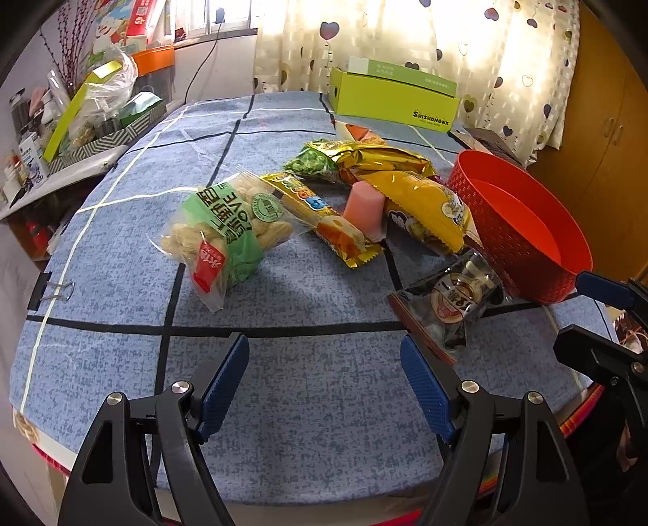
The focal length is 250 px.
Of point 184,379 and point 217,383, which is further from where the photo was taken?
point 184,379

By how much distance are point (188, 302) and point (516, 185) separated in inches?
17.04

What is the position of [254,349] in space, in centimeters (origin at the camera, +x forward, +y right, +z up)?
(13.9, -4.0, -4.6)

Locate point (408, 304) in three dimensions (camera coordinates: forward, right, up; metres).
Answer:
(0.169, 0.061, -0.023)

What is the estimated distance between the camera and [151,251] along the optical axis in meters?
0.175

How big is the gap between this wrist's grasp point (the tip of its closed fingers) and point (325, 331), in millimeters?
21

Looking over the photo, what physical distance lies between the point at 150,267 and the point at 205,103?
48.5 cm

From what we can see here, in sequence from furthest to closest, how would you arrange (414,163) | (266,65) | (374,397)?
(266,65), (414,163), (374,397)

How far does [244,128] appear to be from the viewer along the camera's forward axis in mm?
337

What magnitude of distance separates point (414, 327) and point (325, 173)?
0.164 metres

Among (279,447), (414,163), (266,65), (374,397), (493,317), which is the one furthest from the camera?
(266,65)

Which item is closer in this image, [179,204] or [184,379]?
[184,379]

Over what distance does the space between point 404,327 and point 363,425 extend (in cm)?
6.9

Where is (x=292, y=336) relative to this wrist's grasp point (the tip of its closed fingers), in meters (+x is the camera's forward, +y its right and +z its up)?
(0.017, -0.018, -0.005)

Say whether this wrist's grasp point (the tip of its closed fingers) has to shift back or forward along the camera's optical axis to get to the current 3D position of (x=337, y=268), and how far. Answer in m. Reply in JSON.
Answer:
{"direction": "forward", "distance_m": 0.053}

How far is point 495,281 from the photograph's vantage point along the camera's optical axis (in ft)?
0.492

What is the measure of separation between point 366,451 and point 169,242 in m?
0.171

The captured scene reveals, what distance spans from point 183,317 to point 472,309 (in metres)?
0.195

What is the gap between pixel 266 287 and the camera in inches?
6.60

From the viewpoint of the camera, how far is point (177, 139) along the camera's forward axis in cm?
31.4

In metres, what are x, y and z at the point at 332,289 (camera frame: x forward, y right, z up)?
(0.171, 0.007, -0.012)

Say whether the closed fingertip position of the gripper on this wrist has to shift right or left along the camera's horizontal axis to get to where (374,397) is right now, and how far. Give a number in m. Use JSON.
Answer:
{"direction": "right", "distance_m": 0.030}

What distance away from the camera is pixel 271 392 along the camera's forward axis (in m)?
0.124

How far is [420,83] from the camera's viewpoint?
14.39 inches

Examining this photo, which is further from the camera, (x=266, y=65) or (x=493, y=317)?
(x=266, y=65)

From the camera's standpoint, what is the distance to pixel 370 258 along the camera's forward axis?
17.9 centimetres

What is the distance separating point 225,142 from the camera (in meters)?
0.303
